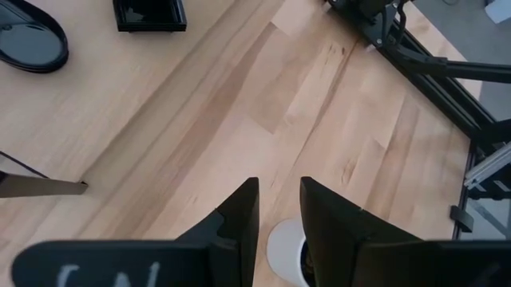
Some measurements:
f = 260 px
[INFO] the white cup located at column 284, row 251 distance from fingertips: 18.8 centimeters
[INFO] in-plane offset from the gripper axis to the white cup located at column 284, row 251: 1.8 centimeters right / 14.2 centimeters down
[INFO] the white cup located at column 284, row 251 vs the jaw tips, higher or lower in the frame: lower
